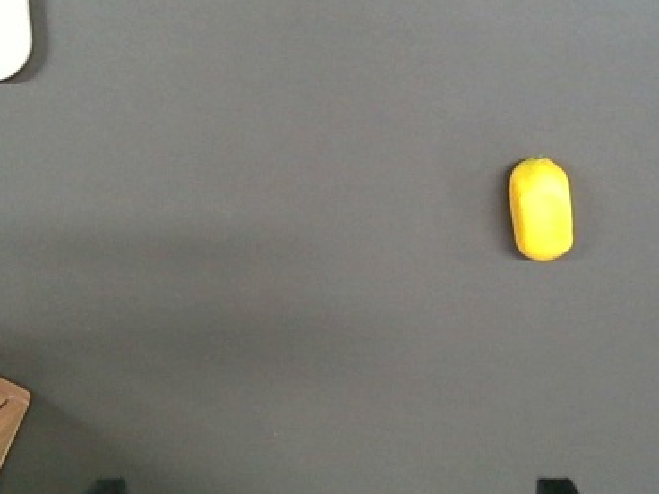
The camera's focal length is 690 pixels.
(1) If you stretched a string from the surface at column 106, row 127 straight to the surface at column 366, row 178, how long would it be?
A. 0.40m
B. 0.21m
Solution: B
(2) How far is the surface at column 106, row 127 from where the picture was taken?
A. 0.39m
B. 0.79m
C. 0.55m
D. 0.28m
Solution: C
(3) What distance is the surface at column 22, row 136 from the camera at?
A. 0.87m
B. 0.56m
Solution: B
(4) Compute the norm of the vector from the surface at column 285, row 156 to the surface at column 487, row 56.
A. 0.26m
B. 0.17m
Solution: B
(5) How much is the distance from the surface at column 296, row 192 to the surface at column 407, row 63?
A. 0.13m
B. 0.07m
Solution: A
